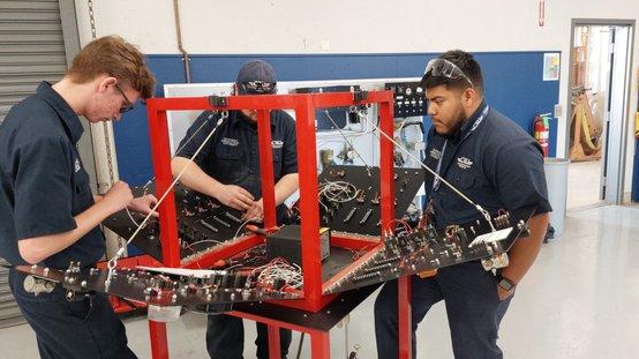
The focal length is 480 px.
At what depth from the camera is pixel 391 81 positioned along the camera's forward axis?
12.4 feet

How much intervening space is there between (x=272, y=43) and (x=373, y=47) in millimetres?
888

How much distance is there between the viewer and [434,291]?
1.86 m

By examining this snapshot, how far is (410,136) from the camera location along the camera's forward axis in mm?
4035

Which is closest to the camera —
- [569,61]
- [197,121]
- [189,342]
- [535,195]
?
[535,195]

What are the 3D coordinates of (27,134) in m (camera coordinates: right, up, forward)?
(-0.75, 0.11, 1.23)

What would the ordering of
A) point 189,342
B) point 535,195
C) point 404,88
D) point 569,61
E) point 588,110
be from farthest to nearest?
point 588,110, point 569,61, point 404,88, point 189,342, point 535,195

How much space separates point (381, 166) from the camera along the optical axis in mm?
1691

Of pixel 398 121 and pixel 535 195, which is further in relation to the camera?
pixel 398 121

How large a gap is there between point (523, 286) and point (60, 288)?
116 inches

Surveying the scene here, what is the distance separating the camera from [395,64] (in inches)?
159

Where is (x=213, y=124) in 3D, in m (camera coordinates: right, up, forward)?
(-0.49, 0.26, 2.23)

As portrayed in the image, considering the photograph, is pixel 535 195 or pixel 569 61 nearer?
pixel 535 195

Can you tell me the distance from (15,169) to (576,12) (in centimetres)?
520

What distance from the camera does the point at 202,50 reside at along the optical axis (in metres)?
3.33

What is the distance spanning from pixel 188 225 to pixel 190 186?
22 cm

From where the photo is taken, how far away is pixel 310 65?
12.1 ft

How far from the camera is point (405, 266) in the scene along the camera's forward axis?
4.42 feet

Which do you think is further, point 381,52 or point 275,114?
point 381,52

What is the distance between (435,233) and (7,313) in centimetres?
287

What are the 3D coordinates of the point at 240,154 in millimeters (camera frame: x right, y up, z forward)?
(-373, 120, 2264)

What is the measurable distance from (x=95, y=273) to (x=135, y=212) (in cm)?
67

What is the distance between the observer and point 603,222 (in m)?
4.81
